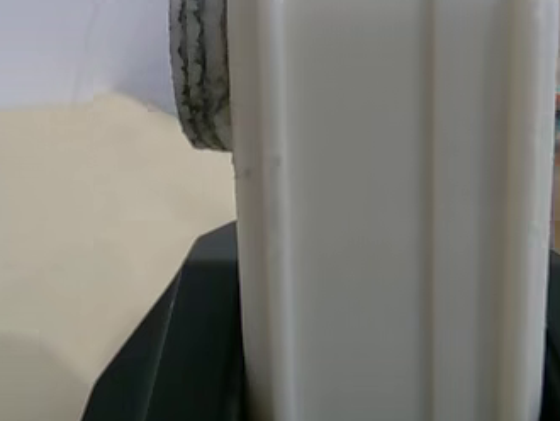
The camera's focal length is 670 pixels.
Between the spot at pixel (489,387) and the spot at pixel (212,240), the one that lies farther from the camera is the spot at pixel (212,240).
In this image, the depth of the box at pixel (396,226) is roughly 6.0 cm.
From the look of it, the spot at pixel (341,19) is 6.0 cm from the camera.
